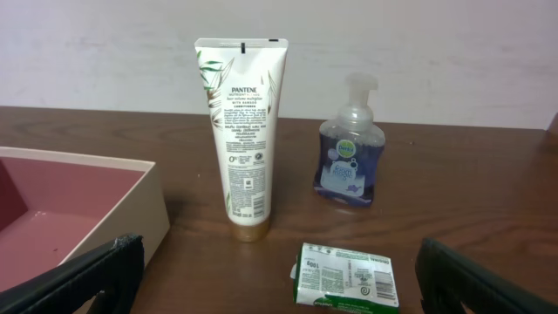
Q1. If the image were flipped only top to bottom, which side of the blue soap pump bottle at pixel [351, 138] would the Pantene tube be on, left or right?
A1. left

Q2. If a tool must reach the blue soap pump bottle at pixel [351, 138] from the side facing the Pantene tube, is that right or left, from the camera's view?
A2. left

